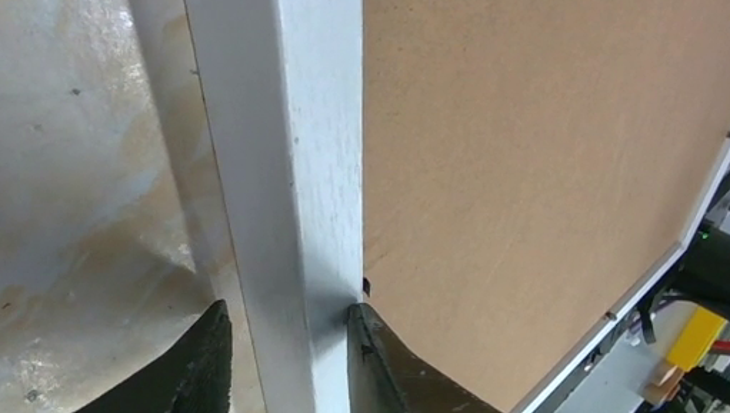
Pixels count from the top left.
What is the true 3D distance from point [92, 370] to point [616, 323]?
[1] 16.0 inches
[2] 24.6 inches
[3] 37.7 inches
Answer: 1
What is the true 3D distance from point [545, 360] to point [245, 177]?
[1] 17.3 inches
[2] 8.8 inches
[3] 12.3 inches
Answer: 3
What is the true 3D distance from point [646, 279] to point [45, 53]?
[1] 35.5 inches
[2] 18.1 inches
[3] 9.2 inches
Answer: 2
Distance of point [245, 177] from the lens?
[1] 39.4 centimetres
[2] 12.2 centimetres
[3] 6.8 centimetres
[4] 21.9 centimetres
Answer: 2
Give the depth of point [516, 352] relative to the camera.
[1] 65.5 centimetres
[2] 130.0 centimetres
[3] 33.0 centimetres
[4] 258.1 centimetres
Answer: 3
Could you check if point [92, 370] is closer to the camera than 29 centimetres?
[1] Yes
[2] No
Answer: 1
